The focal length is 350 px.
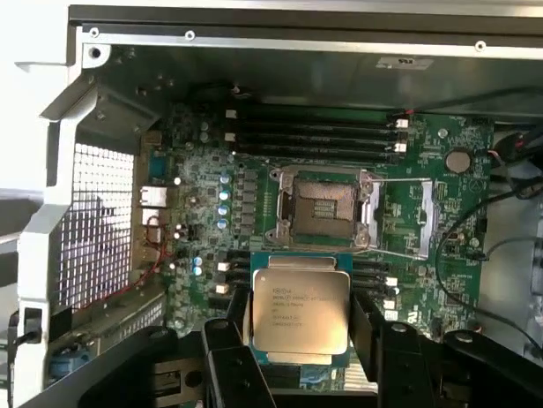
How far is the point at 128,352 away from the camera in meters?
0.09

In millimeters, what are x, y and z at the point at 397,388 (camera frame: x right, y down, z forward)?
(27, 39, 72)

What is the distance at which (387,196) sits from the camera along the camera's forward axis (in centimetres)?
31.6

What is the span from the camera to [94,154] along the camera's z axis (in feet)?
0.78

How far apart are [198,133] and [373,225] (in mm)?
184

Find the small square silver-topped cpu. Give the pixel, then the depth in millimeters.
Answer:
[300, 313], 137 millimeters

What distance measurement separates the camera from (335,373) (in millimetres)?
321

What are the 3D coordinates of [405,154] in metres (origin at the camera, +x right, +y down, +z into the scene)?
(0.121, -0.045, 0.312)

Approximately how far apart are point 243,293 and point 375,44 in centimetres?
13.0

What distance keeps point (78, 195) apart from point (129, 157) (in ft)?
0.25

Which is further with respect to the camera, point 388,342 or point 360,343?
point 360,343

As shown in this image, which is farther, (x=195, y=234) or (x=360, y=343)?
(x=195, y=234)

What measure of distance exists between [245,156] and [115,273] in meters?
0.15

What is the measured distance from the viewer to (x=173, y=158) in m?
0.33

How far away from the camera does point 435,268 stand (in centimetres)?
31.1

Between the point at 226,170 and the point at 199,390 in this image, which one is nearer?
the point at 199,390

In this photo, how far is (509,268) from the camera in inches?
12.69

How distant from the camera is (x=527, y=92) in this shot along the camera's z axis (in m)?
0.23
